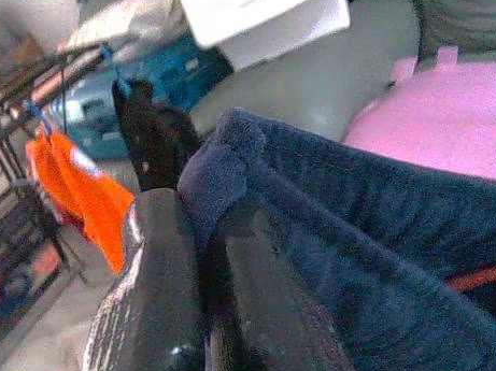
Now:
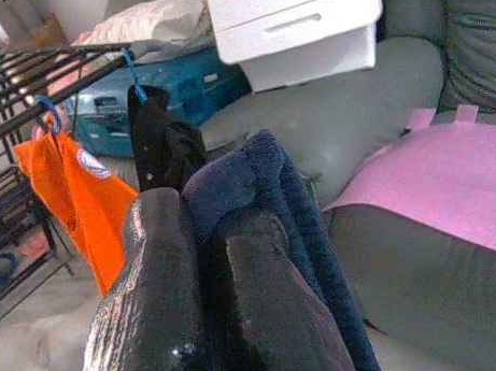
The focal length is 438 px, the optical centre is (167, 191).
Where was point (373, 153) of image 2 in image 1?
[362, 109]
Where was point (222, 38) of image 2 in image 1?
[196, 22]
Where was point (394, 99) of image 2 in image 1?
[374, 54]
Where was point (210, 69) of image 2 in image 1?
[189, 56]
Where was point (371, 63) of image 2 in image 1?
[346, 24]
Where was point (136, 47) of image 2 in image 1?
[112, 43]
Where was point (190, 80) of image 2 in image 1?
[172, 69]
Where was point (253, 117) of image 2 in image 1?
[238, 94]
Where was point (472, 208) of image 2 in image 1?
[466, 144]
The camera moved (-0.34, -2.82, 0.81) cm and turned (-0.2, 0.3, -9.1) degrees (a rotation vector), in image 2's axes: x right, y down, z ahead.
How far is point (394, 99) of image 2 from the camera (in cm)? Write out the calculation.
In image 1: (374, 54)
Lens distortion: small
Corrected for the turn = (374, 54) rotated by (0.2, -0.3, 9.1) degrees = (391, 87)
Disparity in y = 87 - 99 = -12 px
Pixels from centre = 87 - 191 = -104 px
Depth = (focal length * move down - pixels from centre * move ahead) / disparity = (438 * (-2.82) - (-104) * 0.81) / (-12) = (-1235.16 - (-84.24)) / (-12) = -1150.92 / (-12) = 95.9 cm
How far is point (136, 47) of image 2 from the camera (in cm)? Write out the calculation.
In image 1: (112, 43)
Lens distortion: small
Corrected for the turn = (112, 43) rotated by (0.2, -0.3, 9.1) degrees = (134, 34)
Disparity in y = 34 - 47 = -13 px
Pixels from centre = 34 - 191 = -157 px
Depth = (focal length * move down - pixels from centre * move ahead) / disparity = (438 * (-2.82) - (-157) * 0.81) / (-13) = (-1235.16 - (-127.17)) / (-13) = -1107.99 / (-13) = 85.2 cm
